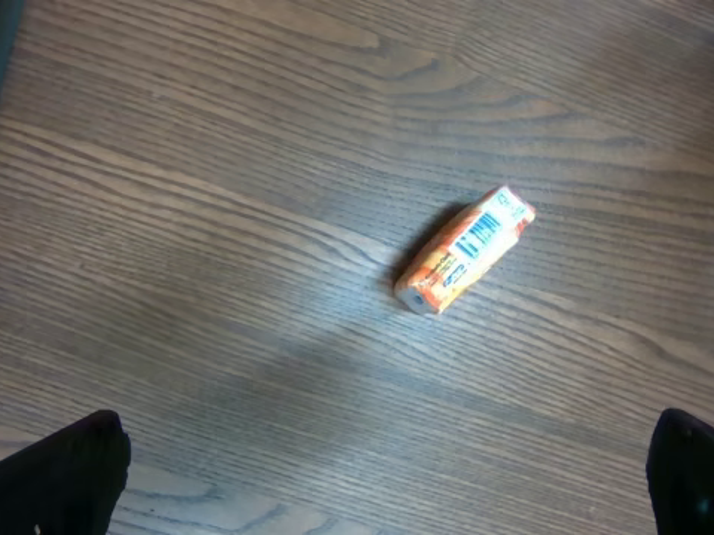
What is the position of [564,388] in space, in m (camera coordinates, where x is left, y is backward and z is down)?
(-0.129, -0.298, 0.075)

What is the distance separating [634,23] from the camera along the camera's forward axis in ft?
1.058

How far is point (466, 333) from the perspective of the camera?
29.3 cm

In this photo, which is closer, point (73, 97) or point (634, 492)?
point (73, 97)

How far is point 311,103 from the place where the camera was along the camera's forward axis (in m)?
0.293

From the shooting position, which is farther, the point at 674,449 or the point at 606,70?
the point at 606,70

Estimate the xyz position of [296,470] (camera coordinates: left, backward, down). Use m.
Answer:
(0.034, -0.277, 0.117)

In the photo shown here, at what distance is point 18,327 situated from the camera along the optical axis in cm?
26.6

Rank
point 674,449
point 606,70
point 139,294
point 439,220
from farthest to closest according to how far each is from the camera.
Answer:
point 606,70 → point 439,220 → point 139,294 → point 674,449

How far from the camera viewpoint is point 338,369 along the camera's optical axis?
0.283 meters

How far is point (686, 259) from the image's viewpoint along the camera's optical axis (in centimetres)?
31.4

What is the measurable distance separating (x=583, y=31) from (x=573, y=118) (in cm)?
6.1

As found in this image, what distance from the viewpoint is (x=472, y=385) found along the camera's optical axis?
29.1 cm

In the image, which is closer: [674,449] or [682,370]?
[674,449]

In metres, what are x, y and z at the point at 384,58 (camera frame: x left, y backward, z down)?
(-0.017, -0.300, -0.130)

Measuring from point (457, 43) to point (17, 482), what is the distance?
316 mm

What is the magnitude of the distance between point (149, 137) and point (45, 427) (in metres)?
0.172

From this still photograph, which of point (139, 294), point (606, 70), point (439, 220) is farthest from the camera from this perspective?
point (606, 70)

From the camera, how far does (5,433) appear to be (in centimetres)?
26.2

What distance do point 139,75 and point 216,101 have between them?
1.84 inches

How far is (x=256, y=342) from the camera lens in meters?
0.279

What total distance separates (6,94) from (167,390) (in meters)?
0.191

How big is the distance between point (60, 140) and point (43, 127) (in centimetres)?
1.2
